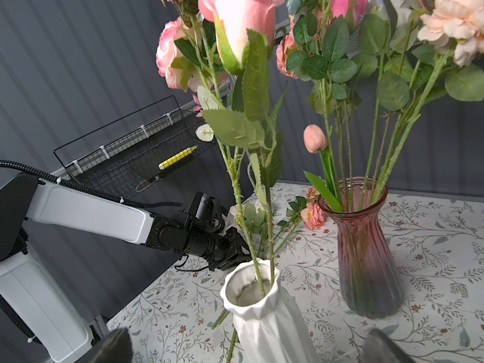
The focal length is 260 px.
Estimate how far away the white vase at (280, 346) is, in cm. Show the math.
Physical span ~ 7.2 cm
Edge pixels: (250, 360), (308, 335)
Span in pixels = sqrt((308 - 250)**2 + (360 - 335)**2) = 63 px
Distance = focal length * physical span / span in pixels = 260 * 7.2 / 63 = 29.7 cm
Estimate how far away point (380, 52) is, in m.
0.375
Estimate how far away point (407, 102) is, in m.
0.326
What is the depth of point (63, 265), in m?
0.696
